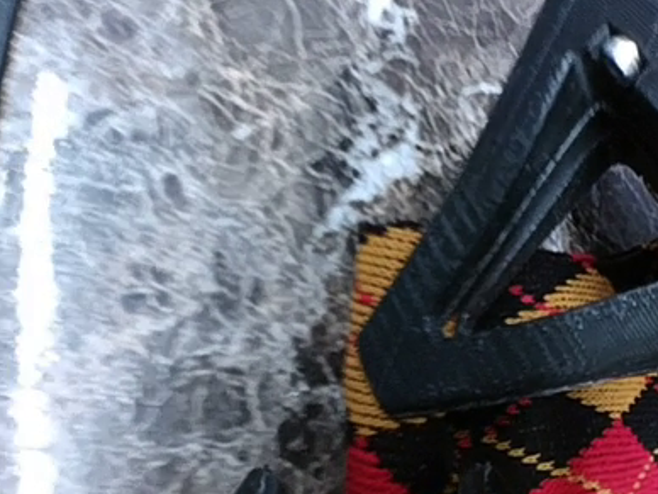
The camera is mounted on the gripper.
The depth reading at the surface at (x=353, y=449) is 10.1 centimetres.
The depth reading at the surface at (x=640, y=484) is 11.0 centimetres.
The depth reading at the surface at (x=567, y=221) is 13.0 centimetres.
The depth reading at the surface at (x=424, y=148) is 12.6 centimetres.
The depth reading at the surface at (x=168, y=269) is 10.8 centimetres.
